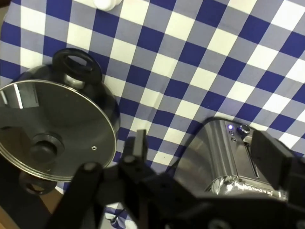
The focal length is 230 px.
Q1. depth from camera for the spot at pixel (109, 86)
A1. 526 millimeters.

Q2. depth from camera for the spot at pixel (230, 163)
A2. 428 millimeters.

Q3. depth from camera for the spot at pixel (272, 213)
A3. 89 millimeters.

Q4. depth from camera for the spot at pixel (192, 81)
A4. 506 millimeters.

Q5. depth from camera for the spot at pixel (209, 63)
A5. 482 millimeters.

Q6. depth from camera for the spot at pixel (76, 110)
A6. 425 millimeters.

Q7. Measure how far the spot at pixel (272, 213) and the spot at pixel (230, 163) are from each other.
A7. 357 millimeters.

